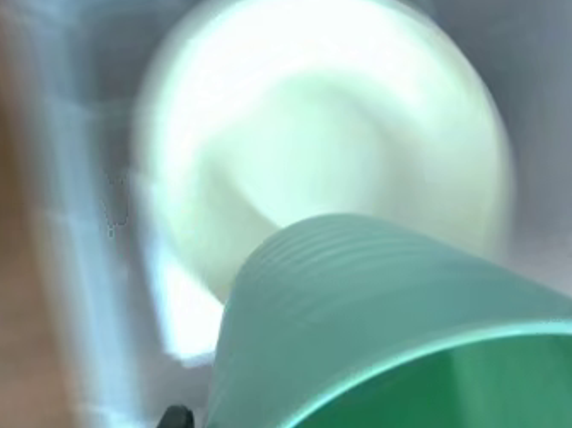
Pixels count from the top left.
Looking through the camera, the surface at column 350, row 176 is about 397 mm away.
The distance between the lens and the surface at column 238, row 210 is 367 mm.
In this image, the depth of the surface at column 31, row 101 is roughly 347 mm.
